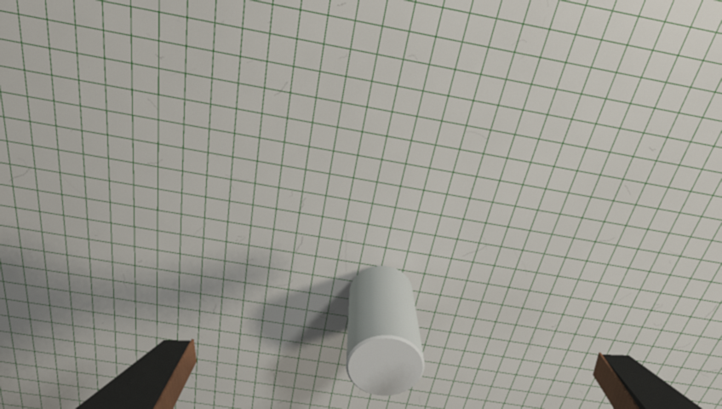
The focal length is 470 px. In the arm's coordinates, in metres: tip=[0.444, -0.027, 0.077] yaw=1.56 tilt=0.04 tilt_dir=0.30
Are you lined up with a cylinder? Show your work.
Cylinder: pixel (383, 332)
Spot straight below the gripper: (380, 190)
Gap right in the picture ≈ 0.001 m
Gap up in the picture ≈ -0.044 m
Picture right, in the arm's axes = (cos(yaw), sin(yaw)) = (cos(1.56), sin(1.56)) = (0.011, 1.000)
Picture up, in the arm's axes = (-sin(yaw), cos(yaw)) = (-1.000, 0.011)
Move = gap right · picture right + gap up · picture up = 0.001 · (0.011, 1.000) + (-0.044) · (-1.000, 0.011) = (0.044, 0.001) m
New position = tip + move = (0.444, -0.027) + (0.044, 0.001) = (0.488, -0.026) m
Distance to move = √(0.044² + 0.001²) = 0.044 m
Lined up (within 0.02 m)? 0.044 ≥ 0.02, so no
